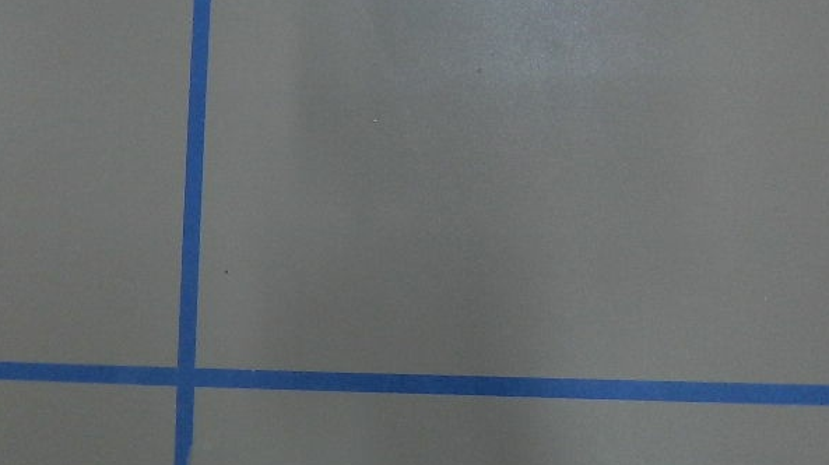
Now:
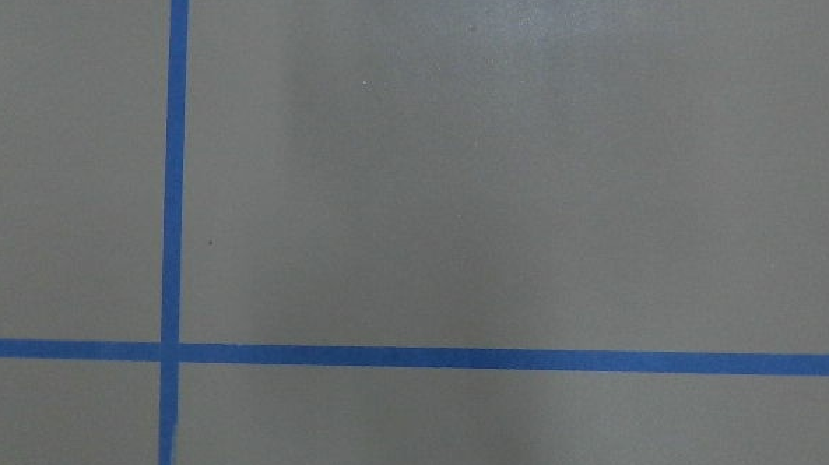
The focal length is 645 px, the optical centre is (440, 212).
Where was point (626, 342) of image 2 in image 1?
[626, 371]
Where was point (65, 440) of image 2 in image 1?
[83, 462]
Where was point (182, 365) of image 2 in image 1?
[197, 389]
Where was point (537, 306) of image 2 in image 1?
[540, 335]
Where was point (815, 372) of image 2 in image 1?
[808, 401]
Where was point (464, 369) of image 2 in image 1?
[469, 396]
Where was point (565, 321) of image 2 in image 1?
[566, 350]
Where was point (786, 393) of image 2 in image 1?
[780, 421]
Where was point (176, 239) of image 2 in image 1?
[194, 268]
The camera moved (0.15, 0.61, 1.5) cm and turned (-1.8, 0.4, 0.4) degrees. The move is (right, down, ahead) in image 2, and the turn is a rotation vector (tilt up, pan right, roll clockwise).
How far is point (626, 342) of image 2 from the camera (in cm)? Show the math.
In image 1: (626, 371)
Lens distortion: small
Corrected for the turn = (626, 371) rotated by (1.8, -0.4, -0.4) degrees = (621, 348)
Parallax in y = 348 - 342 = 6 px, too small to triangulate
Estimated depth ~ 31.6 cm
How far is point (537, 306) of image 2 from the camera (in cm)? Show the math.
In image 1: (540, 335)
Lens distortion: small
Corrected for the turn = (540, 335) rotated by (1.8, -0.4, -0.4) degrees = (536, 313)
Parallax in y = 313 - 306 = 7 px, too small to triangulate
Estimated depth ~ 32.1 cm
